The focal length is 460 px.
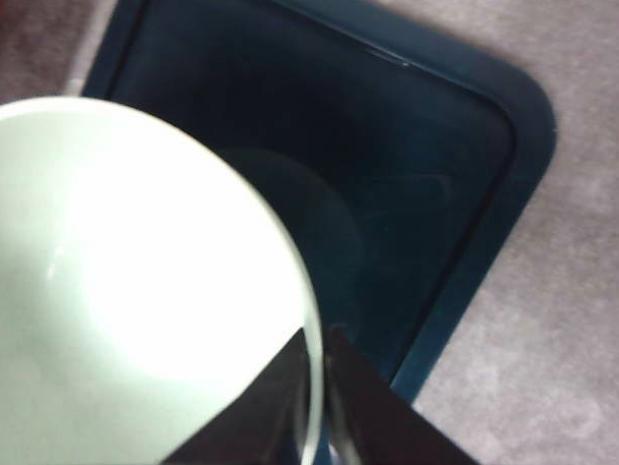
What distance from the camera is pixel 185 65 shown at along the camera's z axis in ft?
0.549

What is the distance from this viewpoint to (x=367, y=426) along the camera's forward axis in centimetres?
7.7

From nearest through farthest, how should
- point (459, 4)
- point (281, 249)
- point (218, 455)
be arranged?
point (218, 455) < point (281, 249) < point (459, 4)

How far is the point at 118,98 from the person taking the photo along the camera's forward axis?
174 millimetres

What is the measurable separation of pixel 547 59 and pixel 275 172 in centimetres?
9.6

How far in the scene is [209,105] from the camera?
0.167m

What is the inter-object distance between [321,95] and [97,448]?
5.45 inches

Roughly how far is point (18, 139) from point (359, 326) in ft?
0.386

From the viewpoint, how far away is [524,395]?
156 millimetres

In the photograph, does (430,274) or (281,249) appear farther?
(430,274)

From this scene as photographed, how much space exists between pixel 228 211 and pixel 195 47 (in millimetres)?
69

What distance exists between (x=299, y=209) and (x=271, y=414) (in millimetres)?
92

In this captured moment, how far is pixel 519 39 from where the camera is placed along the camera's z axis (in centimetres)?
14.8

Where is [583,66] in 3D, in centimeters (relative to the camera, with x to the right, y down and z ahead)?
(8.7, -5.2, 14.5)

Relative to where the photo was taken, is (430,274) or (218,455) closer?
(218,455)

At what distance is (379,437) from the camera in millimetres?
74

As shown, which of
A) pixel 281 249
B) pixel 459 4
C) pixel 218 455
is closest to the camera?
pixel 218 455

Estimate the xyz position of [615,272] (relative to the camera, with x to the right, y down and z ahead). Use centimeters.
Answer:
(9.9, 1.3, 14.8)

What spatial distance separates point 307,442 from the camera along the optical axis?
103mm

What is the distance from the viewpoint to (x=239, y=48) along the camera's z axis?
163 mm

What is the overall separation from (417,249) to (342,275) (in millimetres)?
27

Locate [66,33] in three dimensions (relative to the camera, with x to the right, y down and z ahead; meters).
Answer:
(-0.093, -0.077, 0.178)

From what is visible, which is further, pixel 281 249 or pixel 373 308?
pixel 373 308
